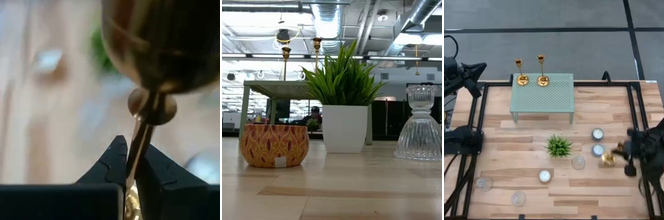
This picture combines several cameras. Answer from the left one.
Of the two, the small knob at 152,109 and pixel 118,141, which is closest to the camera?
the small knob at 152,109
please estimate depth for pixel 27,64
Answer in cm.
around 45.0 centimeters
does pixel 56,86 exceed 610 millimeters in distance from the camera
no
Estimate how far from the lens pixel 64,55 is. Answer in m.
around 0.469 meters
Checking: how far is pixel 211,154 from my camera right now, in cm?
around 33.9 centimeters
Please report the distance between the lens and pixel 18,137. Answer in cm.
around 34.7 centimeters
